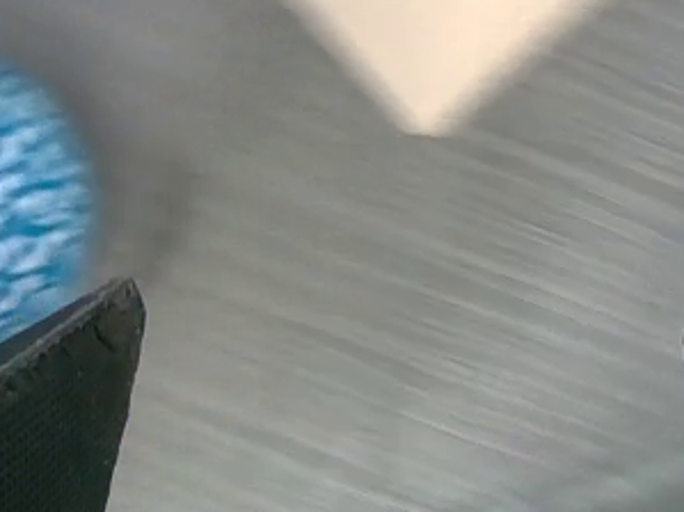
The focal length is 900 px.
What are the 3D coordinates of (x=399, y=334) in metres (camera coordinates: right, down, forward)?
(0.024, 0.032, 0.369)

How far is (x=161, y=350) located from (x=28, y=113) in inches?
4.31

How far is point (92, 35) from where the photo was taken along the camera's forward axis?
1.220ft

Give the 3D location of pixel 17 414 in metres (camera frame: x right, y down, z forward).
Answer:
(-0.037, 0.018, 0.109)

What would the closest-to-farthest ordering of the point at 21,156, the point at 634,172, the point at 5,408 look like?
the point at 5,408 → the point at 21,156 → the point at 634,172

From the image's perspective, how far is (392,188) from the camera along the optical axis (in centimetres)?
36.7

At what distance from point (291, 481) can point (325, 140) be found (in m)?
0.14

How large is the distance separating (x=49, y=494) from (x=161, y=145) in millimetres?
267

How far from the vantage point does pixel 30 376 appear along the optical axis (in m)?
0.11

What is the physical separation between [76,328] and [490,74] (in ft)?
0.86

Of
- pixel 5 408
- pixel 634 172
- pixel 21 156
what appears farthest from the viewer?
pixel 634 172

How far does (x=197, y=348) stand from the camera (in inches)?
14.75

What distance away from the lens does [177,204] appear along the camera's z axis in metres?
0.37

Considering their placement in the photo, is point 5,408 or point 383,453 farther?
point 383,453

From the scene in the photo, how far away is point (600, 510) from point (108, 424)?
279 millimetres

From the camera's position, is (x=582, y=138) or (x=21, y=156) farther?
(x=582, y=138)

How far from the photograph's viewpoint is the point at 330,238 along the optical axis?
1.212 feet

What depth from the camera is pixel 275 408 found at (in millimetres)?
374

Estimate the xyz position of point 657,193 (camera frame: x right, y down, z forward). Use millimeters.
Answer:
(131, -26, 360)

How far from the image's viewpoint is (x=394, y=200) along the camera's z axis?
1.204 ft

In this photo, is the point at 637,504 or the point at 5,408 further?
the point at 637,504

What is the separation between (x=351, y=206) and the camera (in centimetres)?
36.8

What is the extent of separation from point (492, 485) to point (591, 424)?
0.05 meters
